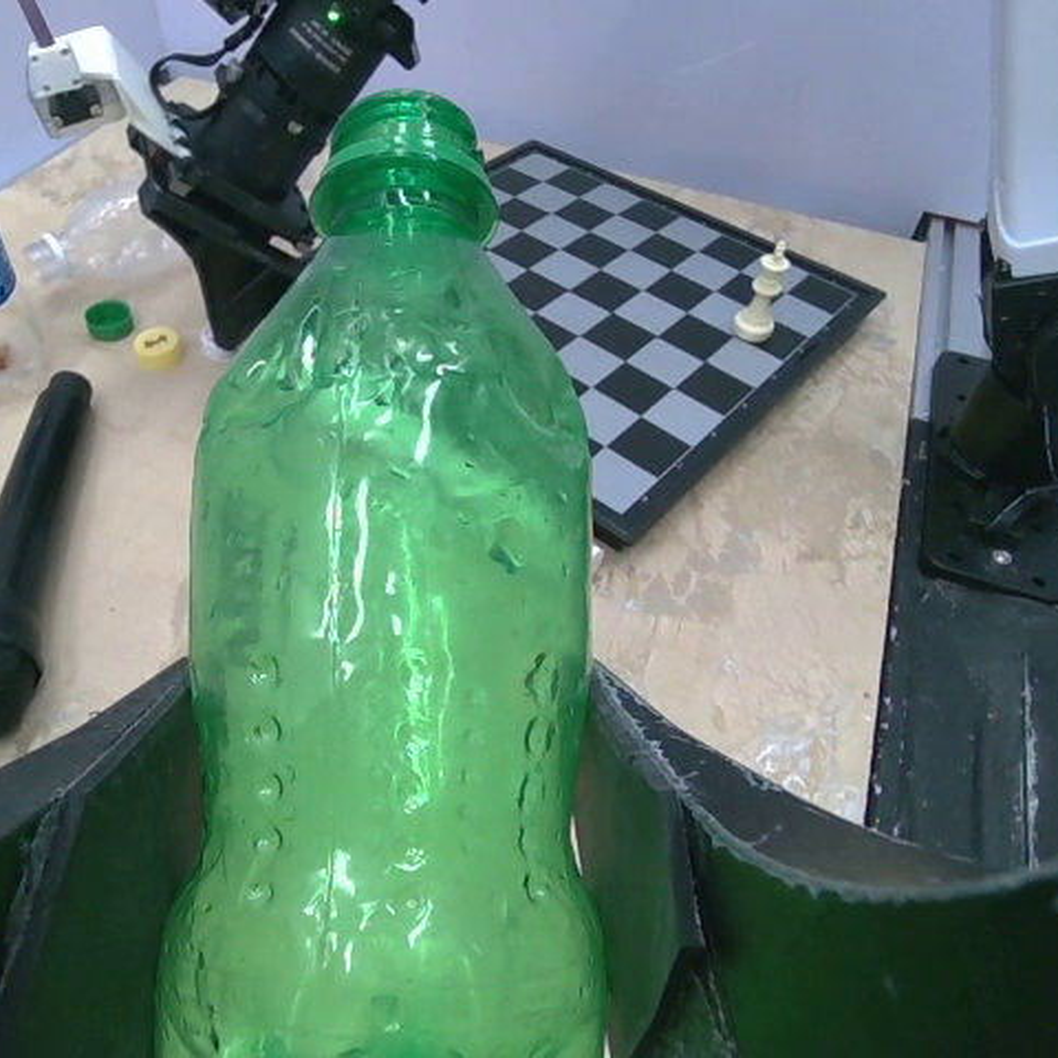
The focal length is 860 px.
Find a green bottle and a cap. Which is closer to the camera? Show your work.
Green bottle: at (384, 904), depth ~ 9.5 cm
Cap: at (408, 155), depth ~ 13.5 cm
Compare the depths: 9.5 < 13.5
Answer: green bottle
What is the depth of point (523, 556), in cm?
11.2
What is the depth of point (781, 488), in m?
0.49
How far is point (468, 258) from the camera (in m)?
0.13
